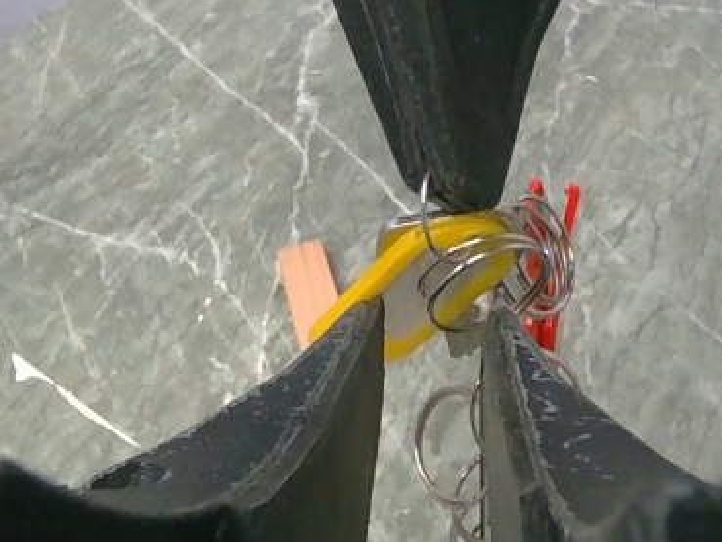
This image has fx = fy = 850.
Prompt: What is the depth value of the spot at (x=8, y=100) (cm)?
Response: 62.2 centimetres

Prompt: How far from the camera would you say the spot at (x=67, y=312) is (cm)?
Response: 48.1 centimetres

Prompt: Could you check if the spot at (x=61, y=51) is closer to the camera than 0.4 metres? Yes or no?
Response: no

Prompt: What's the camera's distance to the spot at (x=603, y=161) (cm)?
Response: 47.7 centimetres

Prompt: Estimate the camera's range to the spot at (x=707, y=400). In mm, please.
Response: 369 millimetres

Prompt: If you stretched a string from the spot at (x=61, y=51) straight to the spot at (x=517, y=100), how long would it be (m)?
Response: 0.595 metres

